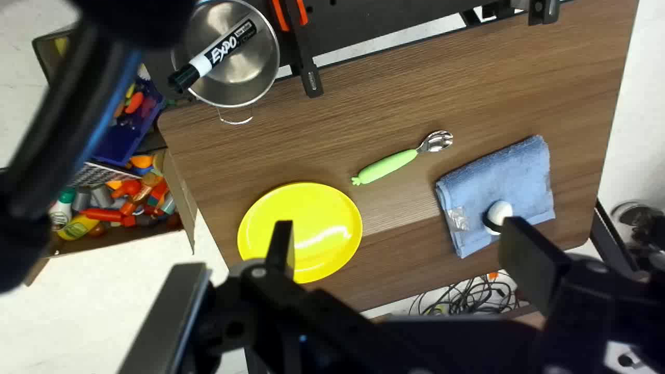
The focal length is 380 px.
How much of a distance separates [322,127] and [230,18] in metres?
0.170

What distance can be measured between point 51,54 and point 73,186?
1.412 ft

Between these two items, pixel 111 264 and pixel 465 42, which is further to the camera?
pixel 111 264

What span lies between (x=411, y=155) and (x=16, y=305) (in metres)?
1.607

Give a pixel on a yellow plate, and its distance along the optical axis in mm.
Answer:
(306, 224), 574 mm

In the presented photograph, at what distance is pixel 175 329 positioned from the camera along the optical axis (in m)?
0.089

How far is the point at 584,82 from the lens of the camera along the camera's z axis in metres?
0.546

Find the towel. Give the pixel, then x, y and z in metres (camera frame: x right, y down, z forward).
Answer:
[511,171], at (0.265, -0.025, 0.571)

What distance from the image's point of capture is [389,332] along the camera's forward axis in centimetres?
8.2

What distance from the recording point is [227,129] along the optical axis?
18.96 inches

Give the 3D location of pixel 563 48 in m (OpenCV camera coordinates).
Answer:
(0.307, -0.189, 0.512)

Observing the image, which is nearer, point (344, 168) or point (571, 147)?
point (344, 168)

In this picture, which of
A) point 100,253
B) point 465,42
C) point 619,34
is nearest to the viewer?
point 465,42

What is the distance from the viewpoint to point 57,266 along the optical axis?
134.4 centimetres

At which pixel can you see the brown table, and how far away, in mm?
(363, 119), 509 mm

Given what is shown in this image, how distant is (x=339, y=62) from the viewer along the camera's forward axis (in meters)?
0.471

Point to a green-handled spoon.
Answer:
[387,166]

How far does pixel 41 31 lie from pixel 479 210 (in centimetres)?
111.5

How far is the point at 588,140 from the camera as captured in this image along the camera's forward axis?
60.3 centimetres

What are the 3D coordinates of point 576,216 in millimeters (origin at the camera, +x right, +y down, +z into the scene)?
(438, 51, 690)

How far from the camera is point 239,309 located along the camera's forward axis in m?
0.111
